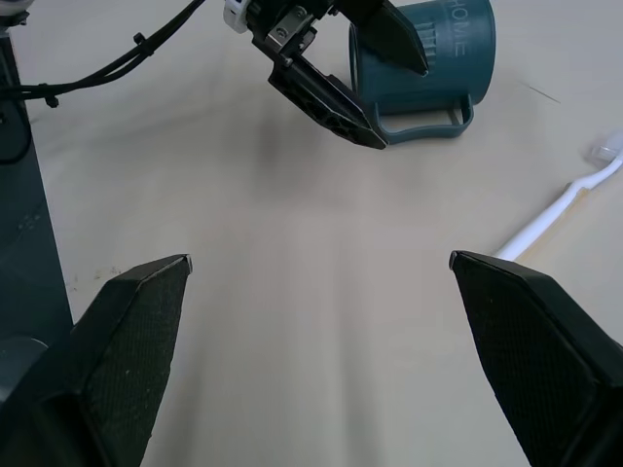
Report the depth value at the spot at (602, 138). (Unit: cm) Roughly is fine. 26 centimeters
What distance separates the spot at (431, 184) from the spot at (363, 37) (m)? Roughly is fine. 0.10 meters
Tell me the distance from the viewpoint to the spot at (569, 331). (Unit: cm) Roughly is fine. 6 centimeters
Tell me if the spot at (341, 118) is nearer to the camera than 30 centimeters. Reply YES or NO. YES
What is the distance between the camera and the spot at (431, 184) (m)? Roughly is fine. 0.26 meters
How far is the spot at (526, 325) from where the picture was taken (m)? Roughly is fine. 0.07 meters
